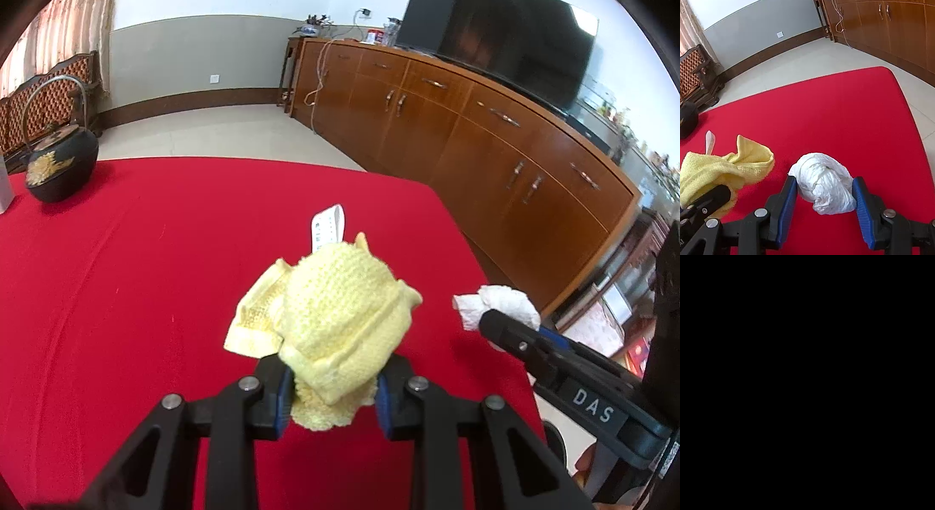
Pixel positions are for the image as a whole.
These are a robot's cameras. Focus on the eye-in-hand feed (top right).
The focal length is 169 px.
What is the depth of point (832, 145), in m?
0.223
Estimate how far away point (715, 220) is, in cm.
6.2
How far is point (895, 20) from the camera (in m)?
0.877
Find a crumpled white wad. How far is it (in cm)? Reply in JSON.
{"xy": [826, 184], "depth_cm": 10.2}
